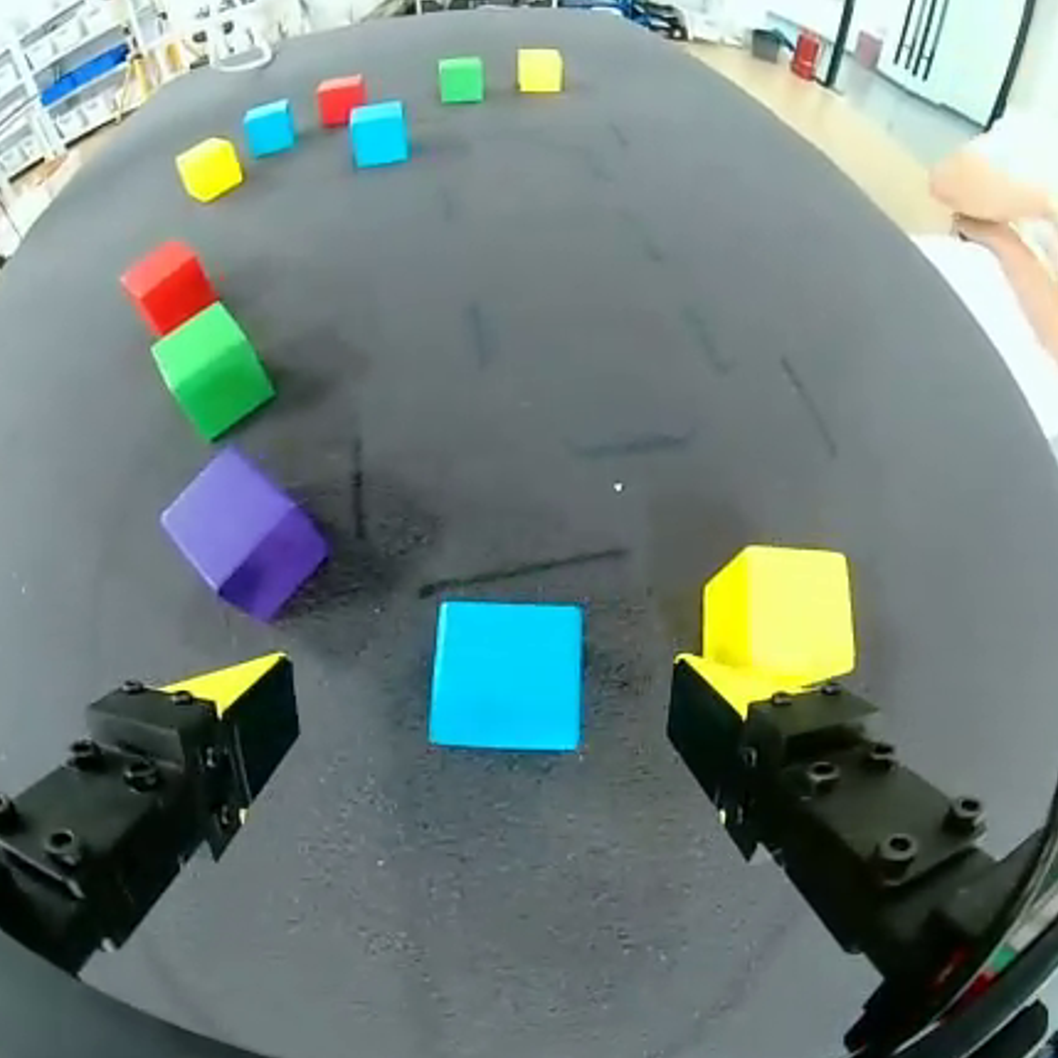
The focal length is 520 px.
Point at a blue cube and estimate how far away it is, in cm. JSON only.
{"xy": [504, 676], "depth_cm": 10.2}
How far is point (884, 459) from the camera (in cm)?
15.7
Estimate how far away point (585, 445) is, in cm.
16.0
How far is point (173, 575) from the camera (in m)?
0.14
